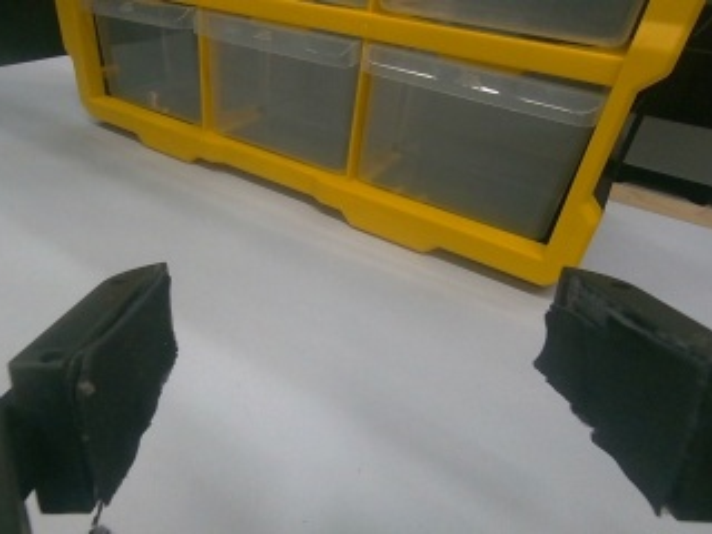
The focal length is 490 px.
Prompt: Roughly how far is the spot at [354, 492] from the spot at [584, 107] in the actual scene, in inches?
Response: ~7.2 inches.

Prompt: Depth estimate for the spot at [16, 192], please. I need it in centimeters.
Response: ~29.3 centimeters.

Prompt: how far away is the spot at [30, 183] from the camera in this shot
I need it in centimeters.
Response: ~30.5 centimeters.

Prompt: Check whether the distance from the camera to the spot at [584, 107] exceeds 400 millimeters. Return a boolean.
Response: False

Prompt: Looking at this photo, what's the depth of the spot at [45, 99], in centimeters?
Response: ~43.4 centimeters.

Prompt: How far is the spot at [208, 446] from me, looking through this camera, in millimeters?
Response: ~170 millimeters.

